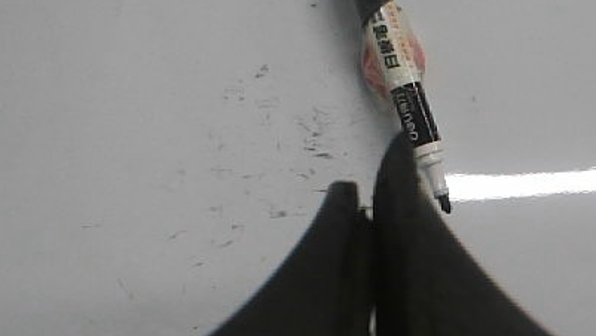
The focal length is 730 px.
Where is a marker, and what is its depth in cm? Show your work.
Location: (393, 54)
Endpoints: (364, 76), (425, 62)
Size in the image = sqrt((425 - 364)^2 + (76 - 62)^2) = 63 px
Physical size: about 2.9 cm
Distance from the camera = focal length * physical size / size in the image = 730 * 2.9 / 63 = 33.6 cm
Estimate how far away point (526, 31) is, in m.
0.35
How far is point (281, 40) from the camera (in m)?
0.35
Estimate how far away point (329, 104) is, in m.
0.34
